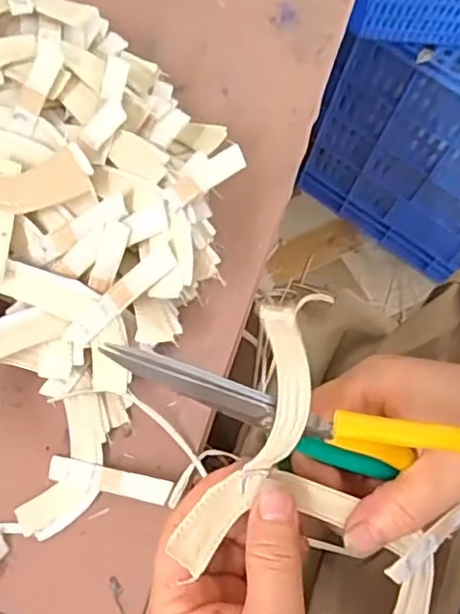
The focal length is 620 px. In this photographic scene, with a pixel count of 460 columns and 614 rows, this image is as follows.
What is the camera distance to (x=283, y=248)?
1230mm

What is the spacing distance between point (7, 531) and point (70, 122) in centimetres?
23.7

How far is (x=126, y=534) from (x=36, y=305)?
13.8 centimetres

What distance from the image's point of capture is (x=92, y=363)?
34.3 cm

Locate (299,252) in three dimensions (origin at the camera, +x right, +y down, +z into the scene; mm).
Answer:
(121, -90, 1240)

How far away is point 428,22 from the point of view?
0.879 m

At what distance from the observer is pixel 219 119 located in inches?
18.03

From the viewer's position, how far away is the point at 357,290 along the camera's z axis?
1.216 meters

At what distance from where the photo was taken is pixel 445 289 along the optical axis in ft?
1.466

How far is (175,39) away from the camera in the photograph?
471 mm

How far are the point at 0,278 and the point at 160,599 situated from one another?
0.178m

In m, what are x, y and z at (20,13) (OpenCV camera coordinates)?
(-0.125, -0.167, 0.377)

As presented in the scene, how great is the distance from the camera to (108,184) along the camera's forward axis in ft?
1.146

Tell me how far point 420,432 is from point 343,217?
1059mm

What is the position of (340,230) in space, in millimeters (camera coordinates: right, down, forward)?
(198, -131, 1264)

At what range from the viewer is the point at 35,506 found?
1.091ft
